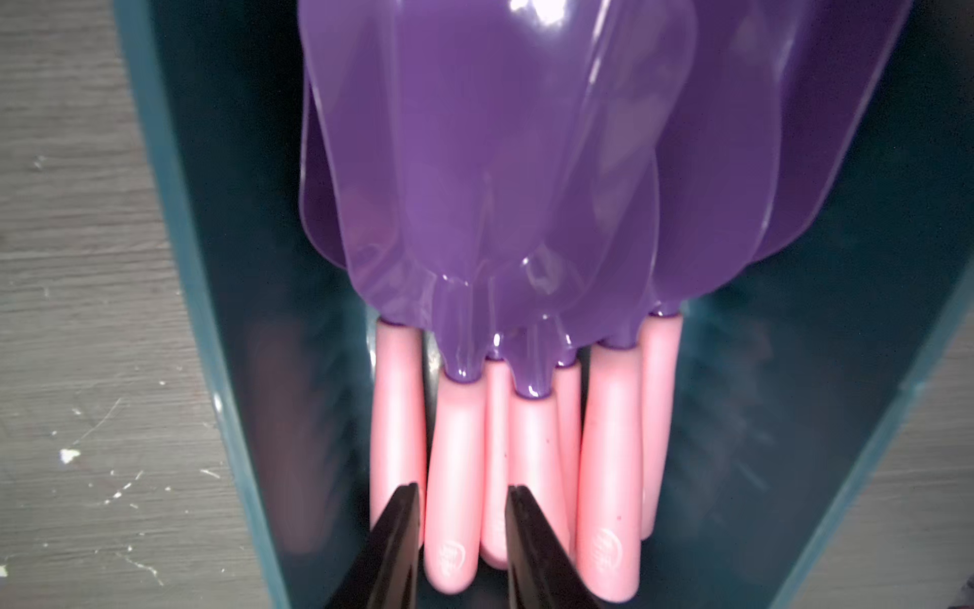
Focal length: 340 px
Estimate the distance from the fingertips to the dark teal storage box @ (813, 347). No need to be exact.
Approx. 109 mm.
